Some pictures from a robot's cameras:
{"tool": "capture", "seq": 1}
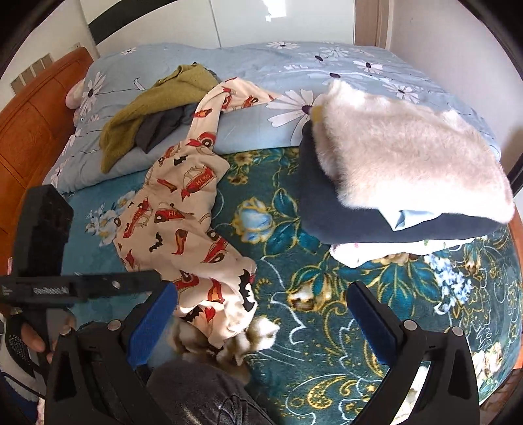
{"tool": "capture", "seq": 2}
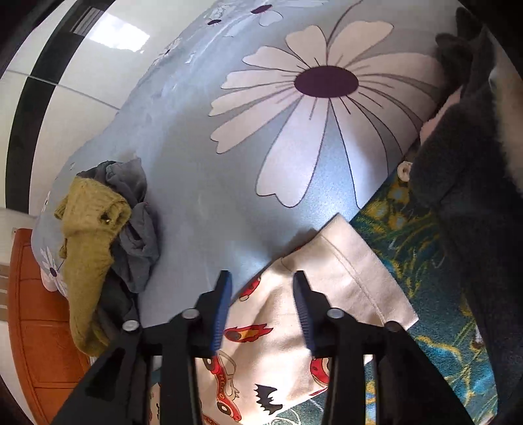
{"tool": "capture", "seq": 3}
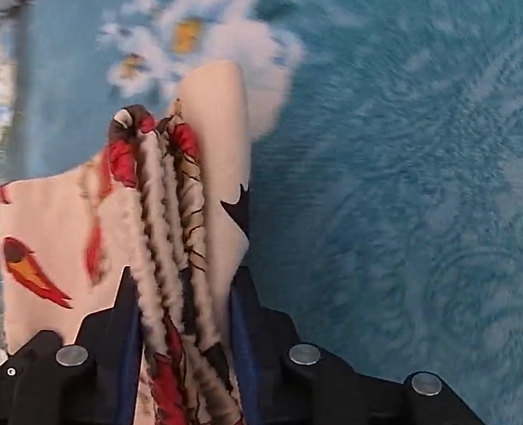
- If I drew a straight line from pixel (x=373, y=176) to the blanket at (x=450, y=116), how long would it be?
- 3.3 cm
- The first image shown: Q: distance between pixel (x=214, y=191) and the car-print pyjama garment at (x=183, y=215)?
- 7.3 cm
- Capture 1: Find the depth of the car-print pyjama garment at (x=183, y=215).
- 31.9 cm
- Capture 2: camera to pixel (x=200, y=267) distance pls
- 15.9 cm
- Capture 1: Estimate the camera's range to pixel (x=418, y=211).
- 17.5 cm
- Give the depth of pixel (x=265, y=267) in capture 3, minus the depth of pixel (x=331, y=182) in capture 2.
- 5.9 cm
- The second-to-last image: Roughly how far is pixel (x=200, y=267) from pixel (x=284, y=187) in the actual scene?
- 9.5 cm
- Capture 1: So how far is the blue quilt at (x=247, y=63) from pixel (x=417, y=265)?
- 91.6 cm
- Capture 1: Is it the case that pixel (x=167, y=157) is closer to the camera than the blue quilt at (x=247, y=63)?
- yes
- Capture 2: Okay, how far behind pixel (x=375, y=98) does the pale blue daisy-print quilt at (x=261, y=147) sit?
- 4.4 cm
